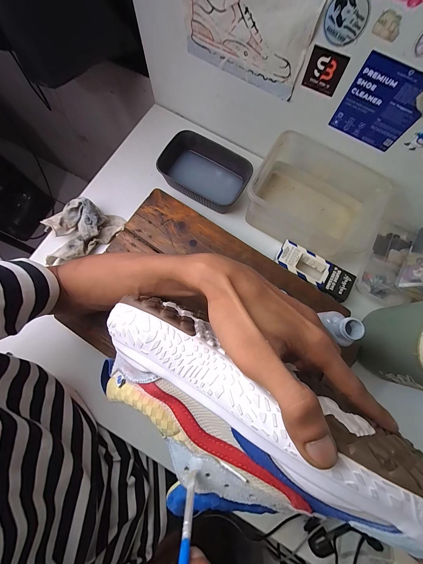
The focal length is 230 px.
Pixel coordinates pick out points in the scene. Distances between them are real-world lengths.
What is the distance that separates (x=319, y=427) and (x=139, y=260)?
19.2 centimetres

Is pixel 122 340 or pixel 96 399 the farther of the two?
pixel 96 399

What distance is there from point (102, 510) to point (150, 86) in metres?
0.825

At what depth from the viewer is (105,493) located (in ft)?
1.122

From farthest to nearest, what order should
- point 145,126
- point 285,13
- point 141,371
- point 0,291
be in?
point 145,126
point 285,13
point 0,291
point 141,371

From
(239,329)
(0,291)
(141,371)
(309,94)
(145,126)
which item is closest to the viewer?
(239,329)

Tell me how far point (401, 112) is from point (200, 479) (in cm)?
48.2

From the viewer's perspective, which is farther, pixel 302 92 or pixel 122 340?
pixel 302 92

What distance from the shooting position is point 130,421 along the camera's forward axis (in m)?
0.394

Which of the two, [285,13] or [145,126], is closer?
[285,13]

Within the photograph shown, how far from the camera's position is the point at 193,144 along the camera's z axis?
1.483ft

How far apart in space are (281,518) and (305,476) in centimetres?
34.3

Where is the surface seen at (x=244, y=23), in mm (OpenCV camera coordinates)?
(45, -355, 309)

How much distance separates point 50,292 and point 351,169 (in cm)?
48.9

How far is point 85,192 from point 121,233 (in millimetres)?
159

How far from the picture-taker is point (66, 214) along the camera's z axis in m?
0.395

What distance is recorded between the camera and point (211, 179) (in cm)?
47.2

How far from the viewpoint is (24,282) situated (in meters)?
0.241

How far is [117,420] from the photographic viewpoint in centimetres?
38.9

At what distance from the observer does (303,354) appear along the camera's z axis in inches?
6.52

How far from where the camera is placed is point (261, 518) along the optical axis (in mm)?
355

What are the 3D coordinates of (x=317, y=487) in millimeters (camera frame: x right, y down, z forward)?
(58, 113, 123)

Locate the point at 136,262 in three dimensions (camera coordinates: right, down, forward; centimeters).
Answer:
(-7.5, -2.0, 22.6)
